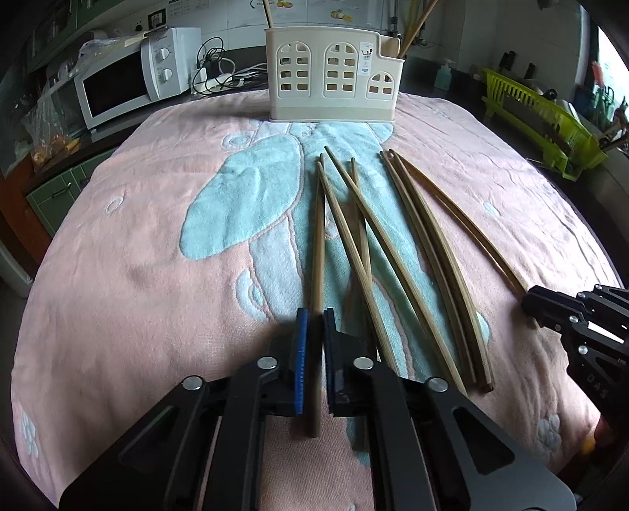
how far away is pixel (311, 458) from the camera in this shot Depth: 8.3 centimetres.
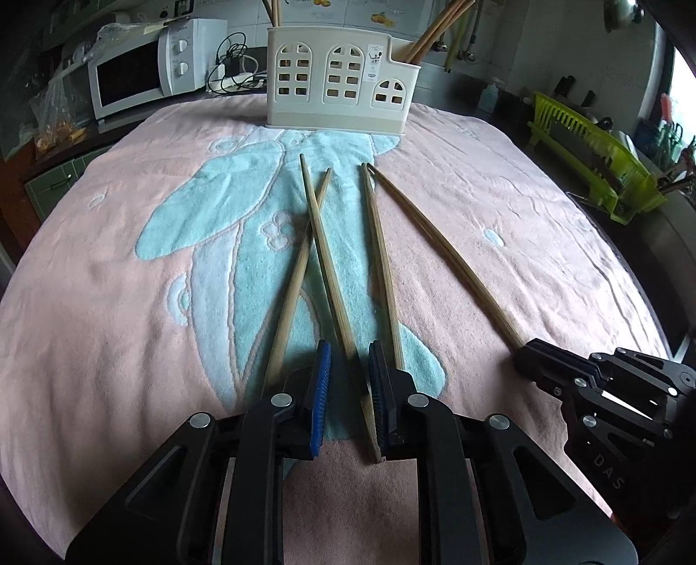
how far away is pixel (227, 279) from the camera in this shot Depth: 14.8 centimetres.
